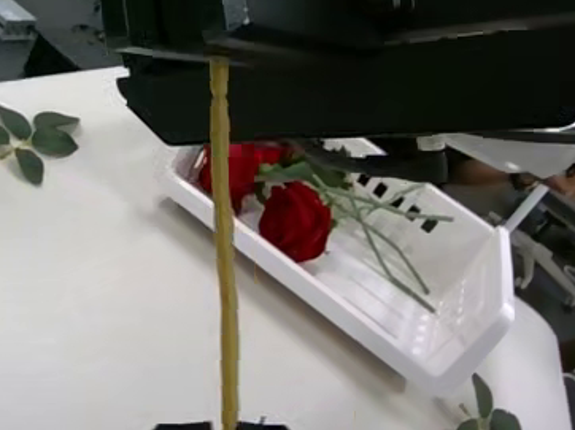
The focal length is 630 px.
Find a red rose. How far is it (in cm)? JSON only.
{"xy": [296, 221], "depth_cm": 62.9}
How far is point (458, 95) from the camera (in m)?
0.120
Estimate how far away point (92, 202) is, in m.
0.596
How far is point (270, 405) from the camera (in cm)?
48.5
